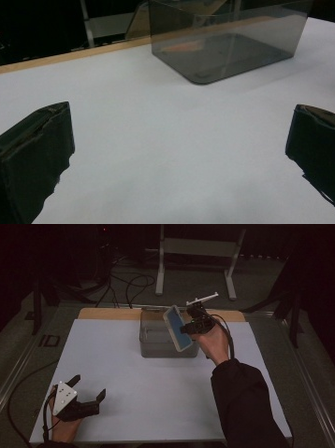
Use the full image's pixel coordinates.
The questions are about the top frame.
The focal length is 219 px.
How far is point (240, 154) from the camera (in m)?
0.21
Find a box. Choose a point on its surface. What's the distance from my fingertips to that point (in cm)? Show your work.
Where the fingertips would meet: at (178, 118), depth ≈ 11.4 cm
Box: at (228, 38), depth ≈ 29.5 cm
Forward = object depth - fingertip depth = 29.5 - 11.4 = 18.1 cm
Right of the fingertips ≈ 8.4 cm
Down from the fingertips ≈ -9.6 cm
Total distance = sqrt(forward^2 + right^2 + down^2) = sqrt(18.1^2 + 8.4^2 + (-9.6)^2) = 22.1 cm
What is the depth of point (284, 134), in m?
0.23
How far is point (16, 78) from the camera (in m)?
0.36
